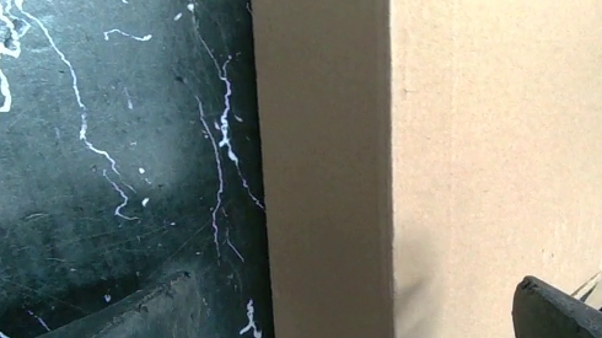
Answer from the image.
How far to go forward till I'm level with the cardboard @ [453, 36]?
Something like 2.4 inches.
Which way must you shift to be aligned with the cardboard: left or right?
I'm going with right.
